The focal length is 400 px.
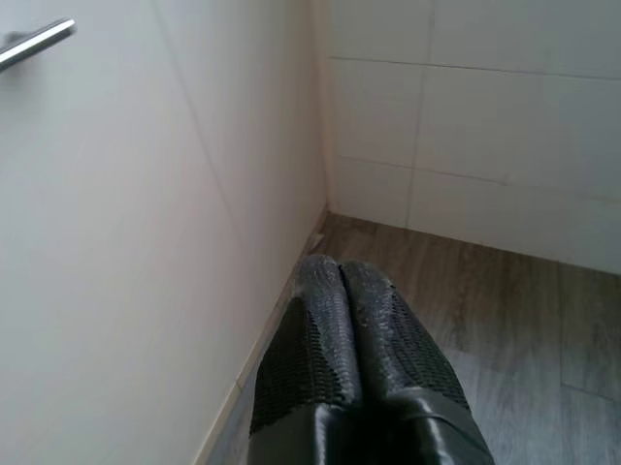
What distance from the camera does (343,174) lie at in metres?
0.98

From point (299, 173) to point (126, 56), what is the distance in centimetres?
48.6

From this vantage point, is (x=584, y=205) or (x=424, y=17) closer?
(x=424, y=17)

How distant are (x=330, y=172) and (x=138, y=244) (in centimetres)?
62.4

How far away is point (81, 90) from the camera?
336 mm

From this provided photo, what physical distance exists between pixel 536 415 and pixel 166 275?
70.1 centimetres

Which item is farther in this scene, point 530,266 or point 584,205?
point 530,266

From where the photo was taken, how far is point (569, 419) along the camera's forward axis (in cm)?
71.4

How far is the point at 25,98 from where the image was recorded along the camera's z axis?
291mm

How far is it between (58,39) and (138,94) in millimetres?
142

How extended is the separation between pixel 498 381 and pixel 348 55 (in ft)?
2.32

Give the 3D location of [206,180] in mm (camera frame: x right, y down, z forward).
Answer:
(-146, -71, 531)

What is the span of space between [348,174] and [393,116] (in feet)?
0.66

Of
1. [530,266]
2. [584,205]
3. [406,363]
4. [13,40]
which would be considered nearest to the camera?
[406,363]

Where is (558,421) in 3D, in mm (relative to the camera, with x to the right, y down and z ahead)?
(446, 345, 714)

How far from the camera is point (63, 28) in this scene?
254 millimetres

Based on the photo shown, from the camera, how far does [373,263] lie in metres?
0.97

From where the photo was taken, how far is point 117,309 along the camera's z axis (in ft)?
1.42

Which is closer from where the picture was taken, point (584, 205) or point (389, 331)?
point (389, 331)

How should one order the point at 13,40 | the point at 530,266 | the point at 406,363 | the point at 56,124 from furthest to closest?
1. the point at 530,266
2. the point at 56,124
3. the point at 13,40
4. the point at 406,363

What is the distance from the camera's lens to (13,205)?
30.5 centimetres

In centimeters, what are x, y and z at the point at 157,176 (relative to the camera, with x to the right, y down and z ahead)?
(-17.7, -6.4, 44.5)

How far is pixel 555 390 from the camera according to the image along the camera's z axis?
0.75m
